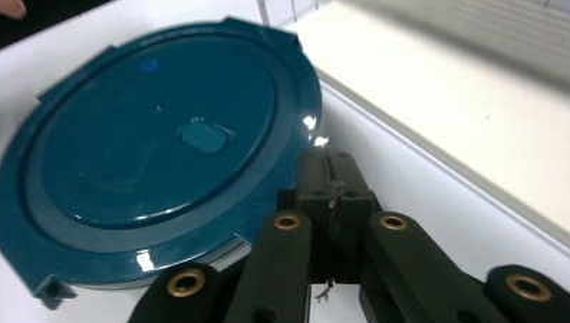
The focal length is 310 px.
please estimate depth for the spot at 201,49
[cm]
Approx. 16.4 cm
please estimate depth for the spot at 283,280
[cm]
Approx. 5.5 cm
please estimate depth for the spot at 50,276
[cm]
Approx. 9.1 cm
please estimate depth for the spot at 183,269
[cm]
Approx. 6.2 cm
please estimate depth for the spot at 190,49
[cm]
Approx. 16.6 cm
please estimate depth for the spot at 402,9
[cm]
Approx. 24.9 cm
